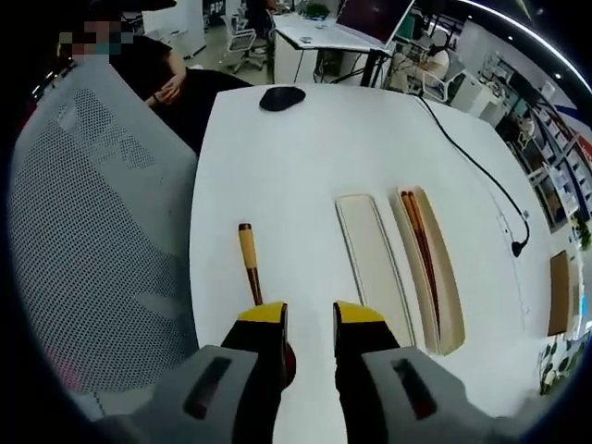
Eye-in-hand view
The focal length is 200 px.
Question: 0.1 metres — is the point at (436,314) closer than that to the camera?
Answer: No

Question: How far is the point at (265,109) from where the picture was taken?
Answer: About 0.340 metres.

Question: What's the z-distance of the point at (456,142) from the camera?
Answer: Close to 0.377 metres.

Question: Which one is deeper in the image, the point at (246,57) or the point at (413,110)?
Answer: The point at (246,57) is farther.

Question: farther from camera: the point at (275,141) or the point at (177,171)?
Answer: I'd go with the point at (275,141).

